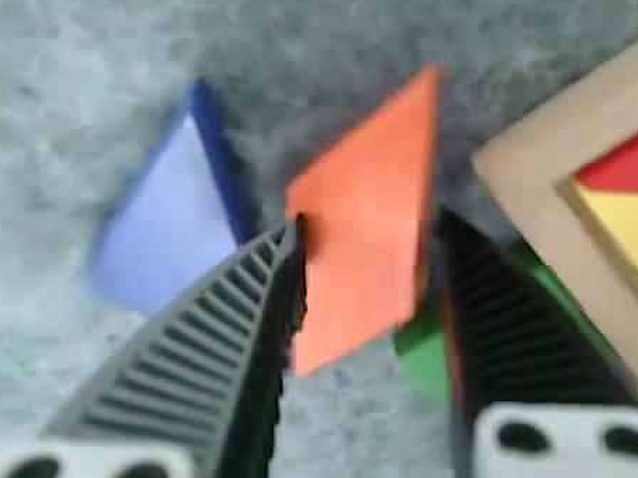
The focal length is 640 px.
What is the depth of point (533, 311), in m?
0.098
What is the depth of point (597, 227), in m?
0.121
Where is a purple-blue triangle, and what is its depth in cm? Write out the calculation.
Location: (179, 221)
Edges: (136, 178), (241, 243)
Size in pixels = √((241 − 136)² + (243 − 178)²) = 123 px
Actual size ≈ 2.1 cm
Depth = focal length × actual size ÷ size in pixels = 640 × 2.1 ÷ 123 = 10.9 cm
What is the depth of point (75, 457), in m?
0.070
